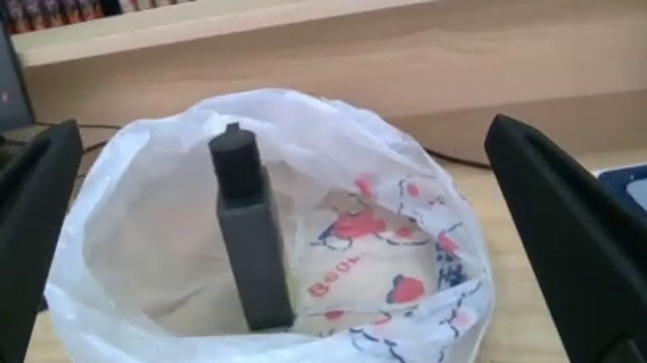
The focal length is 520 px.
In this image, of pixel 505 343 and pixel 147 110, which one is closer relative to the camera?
pixel 505 343

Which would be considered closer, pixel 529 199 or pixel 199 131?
pixel 529 199

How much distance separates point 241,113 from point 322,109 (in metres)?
0.073

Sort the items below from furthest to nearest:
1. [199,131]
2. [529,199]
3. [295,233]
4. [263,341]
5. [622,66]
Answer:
[622,66], [295,233], [199,131], [263,341], [529,199]

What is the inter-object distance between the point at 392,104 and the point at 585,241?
569 mm

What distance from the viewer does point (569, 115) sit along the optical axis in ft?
1.962

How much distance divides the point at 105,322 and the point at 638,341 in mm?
269

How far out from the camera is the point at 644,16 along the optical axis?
1.919ft

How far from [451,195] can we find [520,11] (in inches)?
11.14

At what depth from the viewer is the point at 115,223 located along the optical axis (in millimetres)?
335

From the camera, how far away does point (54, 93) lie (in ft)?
2.124

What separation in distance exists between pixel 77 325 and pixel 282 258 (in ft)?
0.453

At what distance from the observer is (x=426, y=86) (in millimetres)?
641

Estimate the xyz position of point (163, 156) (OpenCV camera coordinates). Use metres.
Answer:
(-0.121, -0.018, 0.381)

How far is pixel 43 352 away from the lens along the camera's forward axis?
377 mm

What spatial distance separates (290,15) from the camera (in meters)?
0.499

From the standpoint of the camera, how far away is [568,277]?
100 millimetres

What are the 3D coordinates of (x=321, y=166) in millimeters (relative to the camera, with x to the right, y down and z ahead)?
(-4, -14, 479)

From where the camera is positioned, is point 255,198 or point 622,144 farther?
point 622,144

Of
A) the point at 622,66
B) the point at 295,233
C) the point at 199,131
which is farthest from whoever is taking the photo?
the point at 622,66

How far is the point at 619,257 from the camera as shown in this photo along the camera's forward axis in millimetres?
89

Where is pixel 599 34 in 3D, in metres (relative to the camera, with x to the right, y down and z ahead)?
(0.290, -0.158, 0.598)

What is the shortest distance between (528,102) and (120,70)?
49.1 cm
